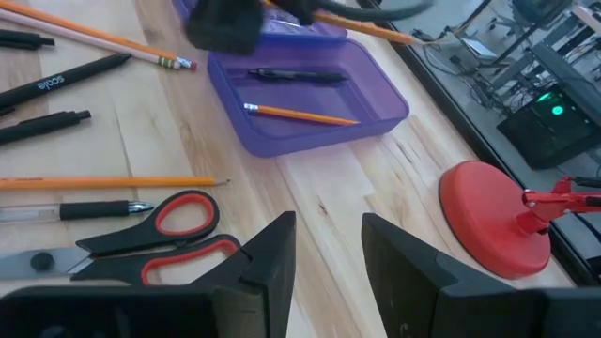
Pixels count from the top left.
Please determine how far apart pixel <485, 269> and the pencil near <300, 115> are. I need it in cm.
My estimate is 26.4 cm.
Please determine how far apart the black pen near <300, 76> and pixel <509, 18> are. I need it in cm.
My estimate is 393.2 cm.
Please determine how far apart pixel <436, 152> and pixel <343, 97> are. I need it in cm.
My estimate is 15.0 cm.
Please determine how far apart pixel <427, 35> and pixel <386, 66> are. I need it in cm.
My estimate is 293.2 cm.
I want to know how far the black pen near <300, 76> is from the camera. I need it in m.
0.371 m.
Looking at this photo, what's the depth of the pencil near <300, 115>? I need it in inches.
The depth is 13.1 in.
